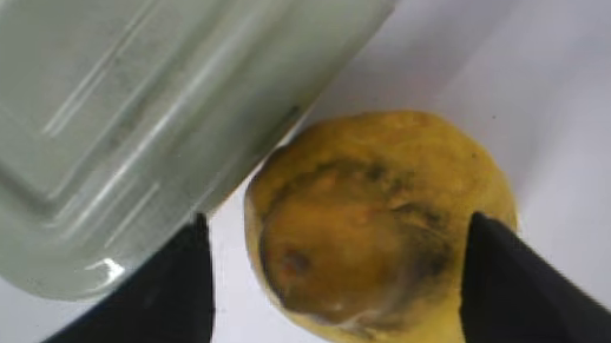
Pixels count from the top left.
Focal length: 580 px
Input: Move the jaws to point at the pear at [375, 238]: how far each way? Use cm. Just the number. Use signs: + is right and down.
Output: +0.8, -0.3
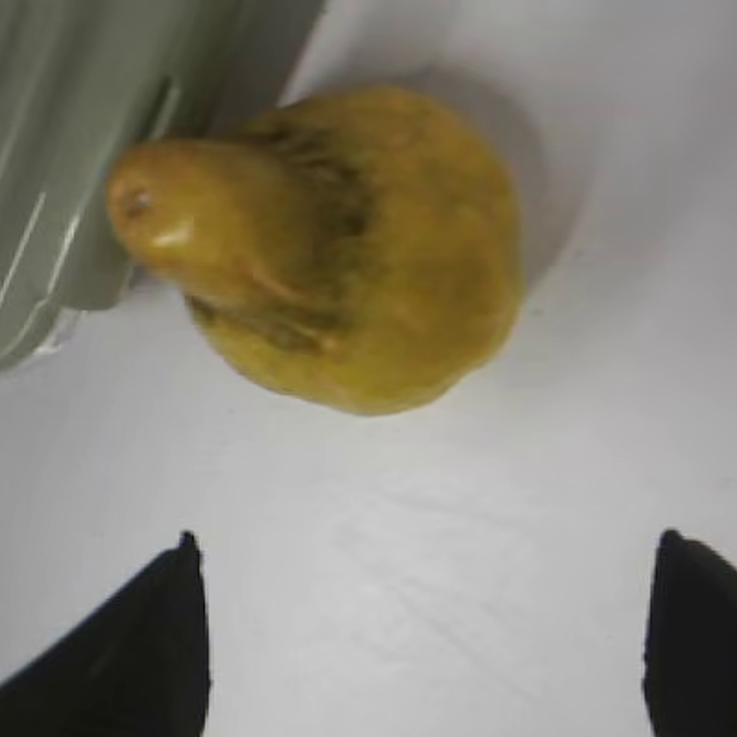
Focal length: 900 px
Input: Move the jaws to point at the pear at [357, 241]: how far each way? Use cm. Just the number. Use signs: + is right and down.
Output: -1.1, -3.3
